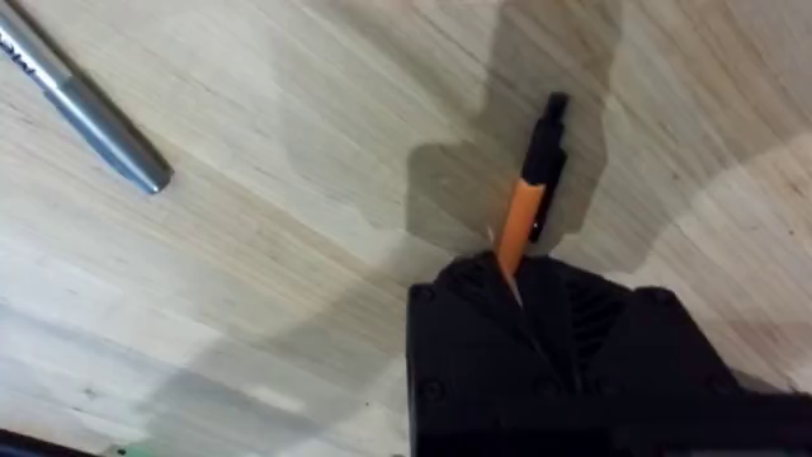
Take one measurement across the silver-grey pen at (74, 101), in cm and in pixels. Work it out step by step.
True span ≈ 1.5 cm
Opposite edges: (61, 114), (94, 83)
Apparent span = √((94 − 61)² + (114 − 83)²) = 45 px
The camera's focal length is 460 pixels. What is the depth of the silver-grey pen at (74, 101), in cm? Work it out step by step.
Depth = focal length × true span / apparent span = 460 × 1.5 / 45 = 15.3 cm
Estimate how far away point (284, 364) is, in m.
0.261
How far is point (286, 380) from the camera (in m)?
0.271
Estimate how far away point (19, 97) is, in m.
0.157
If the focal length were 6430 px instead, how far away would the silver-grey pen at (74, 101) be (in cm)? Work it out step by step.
Depth = focal length × true span / apparent span = 6430 × 1.5 / 45 = 214.3 cm
